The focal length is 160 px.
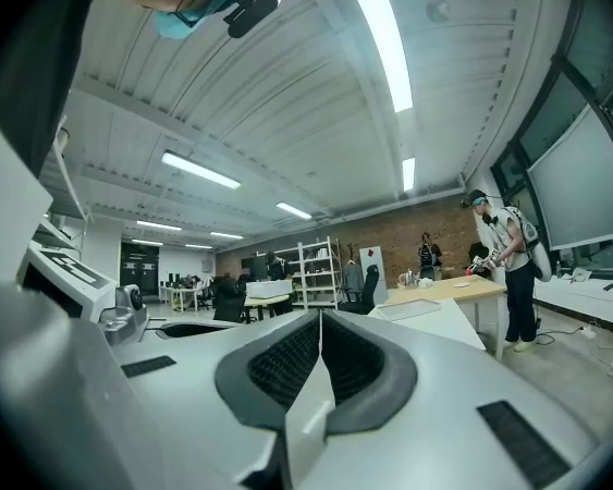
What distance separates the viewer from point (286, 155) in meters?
2.346

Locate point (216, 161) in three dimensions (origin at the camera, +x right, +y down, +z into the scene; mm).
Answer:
(-1455, -1284, 2277)

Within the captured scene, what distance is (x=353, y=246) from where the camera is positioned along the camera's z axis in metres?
4.742

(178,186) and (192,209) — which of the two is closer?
(178,186)

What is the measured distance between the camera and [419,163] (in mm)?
2584

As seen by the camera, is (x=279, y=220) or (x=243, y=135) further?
(x=279, y=220)

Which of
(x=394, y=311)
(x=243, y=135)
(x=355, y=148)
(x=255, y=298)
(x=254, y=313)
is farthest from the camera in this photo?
(x=254, y=313)

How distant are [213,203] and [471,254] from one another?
6387mm

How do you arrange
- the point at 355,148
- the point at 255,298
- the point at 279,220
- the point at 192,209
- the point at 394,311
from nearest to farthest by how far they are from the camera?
the point at 394,311
the point at 355,148
the point at 255,298
the point at 192,209
the point at 279,220

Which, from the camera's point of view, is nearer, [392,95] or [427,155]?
[392,95]

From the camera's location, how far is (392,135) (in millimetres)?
1925

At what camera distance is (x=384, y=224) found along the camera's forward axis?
13.995 ft

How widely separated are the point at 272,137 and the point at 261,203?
2.206 meters

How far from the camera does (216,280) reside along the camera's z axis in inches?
165.34

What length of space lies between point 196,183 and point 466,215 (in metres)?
6.245

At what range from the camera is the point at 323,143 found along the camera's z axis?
2.118m

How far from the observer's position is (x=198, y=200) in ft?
11.399

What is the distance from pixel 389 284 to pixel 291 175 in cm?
366.7

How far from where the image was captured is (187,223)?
4873 mm

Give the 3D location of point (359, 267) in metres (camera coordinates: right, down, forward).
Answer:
(1.359, 0.586, 4.085)

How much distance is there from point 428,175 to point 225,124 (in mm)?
4086

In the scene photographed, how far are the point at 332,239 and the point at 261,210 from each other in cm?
229.3

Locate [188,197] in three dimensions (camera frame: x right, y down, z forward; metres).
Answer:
(-2.690, -1.021, 3.278)
